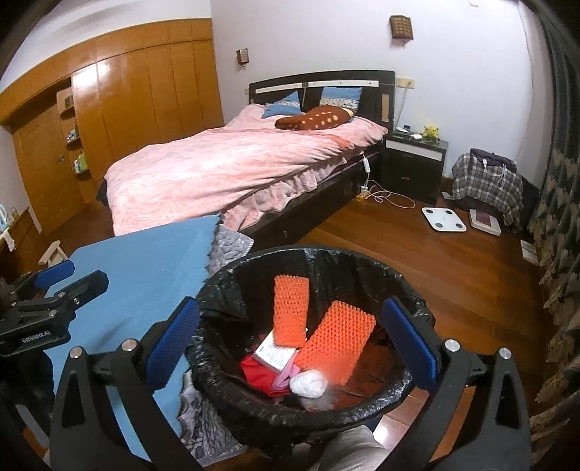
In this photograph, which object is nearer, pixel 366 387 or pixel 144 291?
pixel 366 387

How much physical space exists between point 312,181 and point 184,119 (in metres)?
2.758

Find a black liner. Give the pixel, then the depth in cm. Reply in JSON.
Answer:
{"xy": [399, 286], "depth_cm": 31.9}

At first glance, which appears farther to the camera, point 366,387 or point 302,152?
point 302,152

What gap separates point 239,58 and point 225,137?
176.2 centimetres

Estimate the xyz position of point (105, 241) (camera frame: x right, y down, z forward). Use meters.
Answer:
(-0.586, 0.011, 0.519)

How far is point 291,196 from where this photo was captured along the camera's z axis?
110.0cm

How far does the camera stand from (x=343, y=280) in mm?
408

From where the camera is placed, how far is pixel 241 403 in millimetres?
168

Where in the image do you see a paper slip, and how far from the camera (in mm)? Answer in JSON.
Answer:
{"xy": [274, 351], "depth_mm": 338}

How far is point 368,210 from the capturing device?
1458mm

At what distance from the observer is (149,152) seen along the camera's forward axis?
1466mm

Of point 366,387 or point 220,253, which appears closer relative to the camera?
point 366,387

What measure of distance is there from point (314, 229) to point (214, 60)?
334.8 cm

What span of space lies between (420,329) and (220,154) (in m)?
1.140

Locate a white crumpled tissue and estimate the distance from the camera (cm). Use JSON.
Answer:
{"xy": [309, 385], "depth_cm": 27.7}

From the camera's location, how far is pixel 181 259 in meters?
0.425

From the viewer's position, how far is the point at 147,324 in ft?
0.966

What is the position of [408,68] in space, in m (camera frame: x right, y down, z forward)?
(0.980, -1.419, 1.253)

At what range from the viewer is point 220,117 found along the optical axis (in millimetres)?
3168
